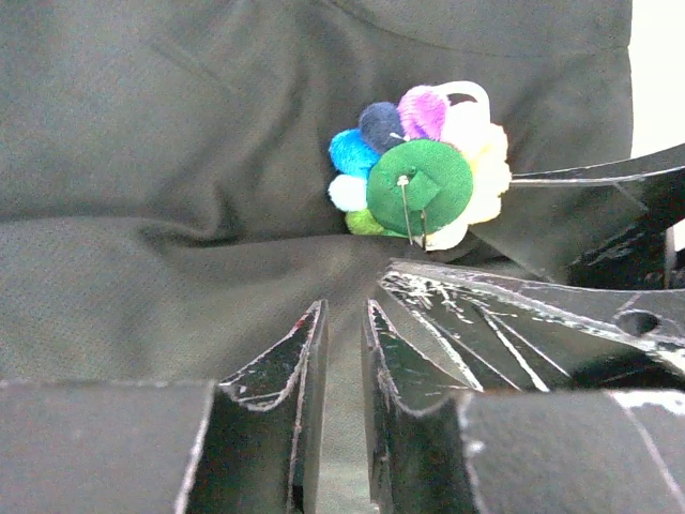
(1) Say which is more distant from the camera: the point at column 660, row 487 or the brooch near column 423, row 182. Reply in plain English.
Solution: Comparing how far the point at column 660, row 487 and the brooch near column 423, row 182 are from the camera, the farther is the brooch near column 423, row 182.
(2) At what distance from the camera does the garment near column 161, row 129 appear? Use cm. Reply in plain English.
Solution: The garment near column 161, row 129 has a depth from the camera of 14.3 centimeters.
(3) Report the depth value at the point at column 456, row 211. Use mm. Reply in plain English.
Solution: Looking through the camera, the point at column 456, row 211 is about 161 millimeters away.
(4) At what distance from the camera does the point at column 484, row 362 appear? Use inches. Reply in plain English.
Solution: The point at column 484, row 362 lies at roughly 5.7 inches from the camera.
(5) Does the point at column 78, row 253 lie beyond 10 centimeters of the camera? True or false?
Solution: True
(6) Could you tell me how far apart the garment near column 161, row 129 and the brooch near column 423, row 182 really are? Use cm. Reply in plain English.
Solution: The brooch near column 423, row 182 lies at a distance from the garment near column 161, row 129 of about 9.4 centimeters.
